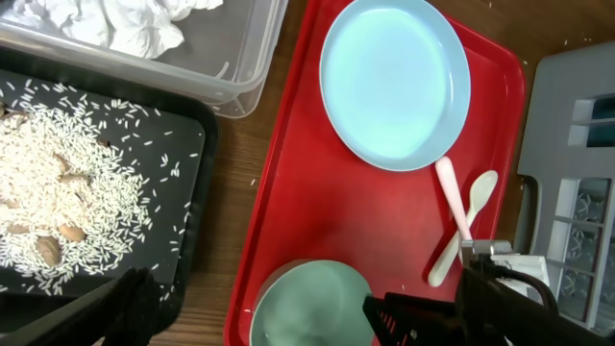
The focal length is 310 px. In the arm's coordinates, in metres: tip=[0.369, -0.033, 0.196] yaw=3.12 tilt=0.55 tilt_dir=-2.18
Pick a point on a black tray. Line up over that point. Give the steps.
Black tray: pixel (187, 126)
Going straight down, the gripper lands at: (235, 207)
Error right in the picture ≈ -0.042 m
Error up in the picture ≈ 0.072 m
Picture right, in the arm's axes = (cos(yaw), sin(yaw)) = (cos(3.12), sin(3.12)) = (-1.000, 0.022)
Picture up, in the arm's axes = (-sin(yaw), cos(yaw)) = (-0.022, -1.000)
Move = error right × picture right + error up × picture up = -0.042 × (-1.000, 0.022) + 0.072 × (-0.022, -1.000) = (0.040, -0.073) m
Goal = tip + move = (0.369, -0.033) + (0.040, -0.073) = (0.409, -0.106) m
Length of the move = √(0.040² + (-0.073)²) = 0.083 m
Already lined up (within 0.02 m)? 0.083 ≥ 0.02, so no
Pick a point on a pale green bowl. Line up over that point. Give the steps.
Pale green bowl: pixel (307, 303)
Going straight down, the gripper lands at: (235, 207)
Error right in the picture ≈ 0.073 m
Error up in the picture ≈ -0.099 m
Picture right, in the arm's axes = (cos(yaw), sin(yaw)) = (cos(3.12), sin(3.12)) = (-1.000, 0.022)
Picture up, in the arm's axes = (-sin(yaw), cos(yaw)) = (-0.022, -1.000)
Move = error right × picture right + error up × picture up = 0.073 × (-1.000, 0.022) + (-0.099) × (-0.022, -1.000) = (-0.071, 0.101) m
Goal = tip + move = (0.369, -0.033) + (-0.071, 0.101) = (0.298, 0.068) m
Length of the move = √((-0.071)² + 0.101²) = 0.123 m
Already lined up (within 0.02 m)? 0.123 ≥ 0.02, so no
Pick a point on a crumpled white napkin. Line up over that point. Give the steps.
Crumpled white napkin: pixel (135, 24)
Going straight down, the gripper lands at: (235, 207)
Error right in the picture ≈ -0.080 m
Error up in the picture ≈ 0.147 m
Picture right, in the arm's axes = (cos(yaw), sin(yaw)) = (cos(3.12), sin(3.12)) = (-1.000, 0.022)
Picture up, in the arm's axes = (-sin(yaw), cos(yaw)) = (-0.022, -1.000)
Move = error right × picture right + error up × picture up = -0.080 × (-1.000, 0.022) + 0.147 × (-0.022, -1.000) = (0.077, -0.149) m
Goal = tip + move = (0.369, -0.033) + (0.077, -0.149) = (0.446, -0.182) m
Length of the move = √(0.077² + (-0.149)²) = 0.168 m
Already lined up (within 0.02 m)? 0.168 ≥ 0.02, so no
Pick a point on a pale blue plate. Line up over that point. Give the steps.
Pale blue plate: pixel (394, 81)
Going straight down, the gripper lands at: (235, 207)
Error right in the picture ≈ 0.167 m
Error up in the picture ≈ 0.134 m
Picture right, in the arm's axes = (cos(yaw), sin(yaw)) = (cos(3.12), sin(3.12)) = (-1.000, 0.022)
Picture up, in the arm's axes = (-sin(yaw), cos(yaw)) = (-0.022, -1.000)
Move = error right × picture right + error up × picture up = 0.167 × (-1.000, 0.022) + 0.134 × (-0.022, -1.000) = (-0.170, -0.130) m
Goal = tip + move = (0.369, -0.033) + (-0.170, -0.130) = (0.199, -0.163) m
Length of the move = √((-0.170)² + (-0.130)²) = 0.214 m
Already lined up (within 0.02 m)? 0.214 ≥ 0.02, so no
